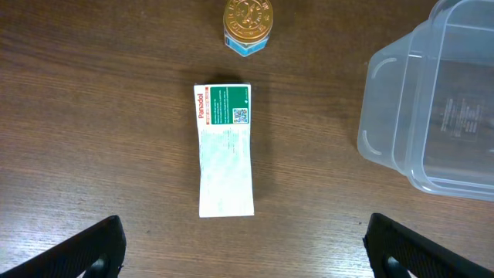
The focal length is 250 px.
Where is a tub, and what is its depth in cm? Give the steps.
Position in the image: (423, 104)
Edges: (426, 21), (426, 191)
Span in the image = 191 - 21 = 170 px
True span: about 11.8 cm
Distance from the camera = focal length * true span / span in the image = 250 * 11.8 / 170 = 17.4 cm
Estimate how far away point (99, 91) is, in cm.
24.4
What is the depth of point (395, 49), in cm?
22.2
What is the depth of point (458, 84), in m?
0.264
